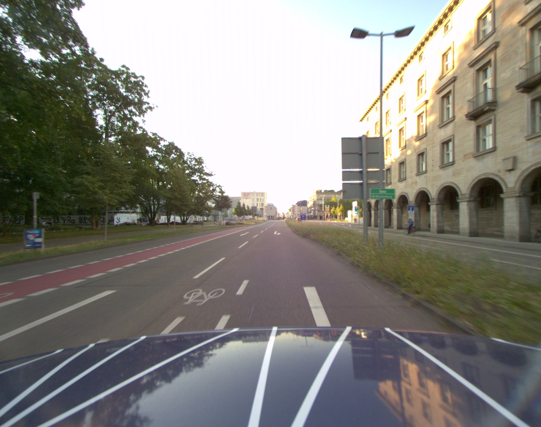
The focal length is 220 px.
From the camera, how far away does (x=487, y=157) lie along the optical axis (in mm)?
15668

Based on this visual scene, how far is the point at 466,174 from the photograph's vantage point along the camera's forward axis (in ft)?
57.2

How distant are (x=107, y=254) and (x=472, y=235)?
25.4 metres

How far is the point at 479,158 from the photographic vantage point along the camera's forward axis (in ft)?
53.4

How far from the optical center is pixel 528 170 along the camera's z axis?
12924 mm

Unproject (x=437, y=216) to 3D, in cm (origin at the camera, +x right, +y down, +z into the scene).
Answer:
(1617, 32, 2075)

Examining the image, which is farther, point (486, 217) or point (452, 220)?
point (452, 220)

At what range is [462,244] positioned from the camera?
14206mm

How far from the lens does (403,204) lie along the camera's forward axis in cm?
3298

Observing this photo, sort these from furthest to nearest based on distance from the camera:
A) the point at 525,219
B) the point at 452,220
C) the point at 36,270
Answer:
the point at 452,220, the point at 525,219, the point at 36,270

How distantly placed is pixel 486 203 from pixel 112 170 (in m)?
30.7

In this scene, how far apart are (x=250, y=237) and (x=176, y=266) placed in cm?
1100

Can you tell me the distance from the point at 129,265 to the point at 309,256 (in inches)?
282

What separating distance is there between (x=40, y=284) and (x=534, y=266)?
16.2 m

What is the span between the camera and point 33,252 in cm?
1125

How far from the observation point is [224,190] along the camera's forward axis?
43349mm

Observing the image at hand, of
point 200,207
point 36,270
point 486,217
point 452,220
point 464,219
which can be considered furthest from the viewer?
point 200,207

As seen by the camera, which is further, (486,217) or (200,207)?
(200,207)

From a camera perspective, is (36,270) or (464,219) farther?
(464,219)

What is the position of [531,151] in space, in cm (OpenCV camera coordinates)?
(1565, -372, 1283)

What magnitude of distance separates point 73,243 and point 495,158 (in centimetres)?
3013

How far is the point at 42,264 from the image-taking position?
9306 millimetres

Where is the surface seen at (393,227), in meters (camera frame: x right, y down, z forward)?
(18.39, 2.16, 32.22)
